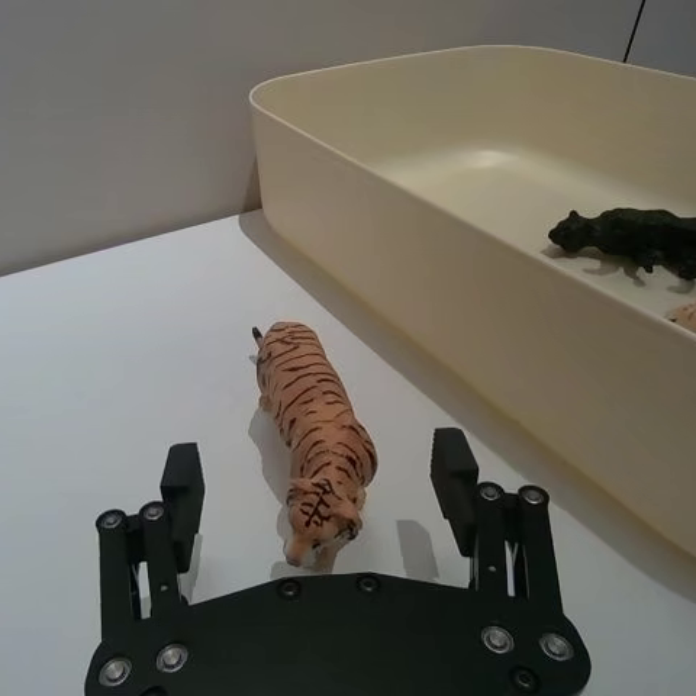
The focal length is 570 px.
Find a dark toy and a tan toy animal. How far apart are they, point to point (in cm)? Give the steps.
Dark toy: pixel (653, 238), depth ≈ 32.0 cm
Tan toy animal: pixel (334, 457), depth ≈ 17.1 cm
Offset in the image plane ≈ 21.6 cm
Depth offset = 32.0 - 17.1 = 14.9 cm
Total distance = sqrt(offset in the image plane^2 + depth offset^2) = sqrt(21.6^2 + 14.9^2) = 26.2 cm
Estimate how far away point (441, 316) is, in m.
0.243
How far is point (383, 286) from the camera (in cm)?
27.2
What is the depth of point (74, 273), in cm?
30.6
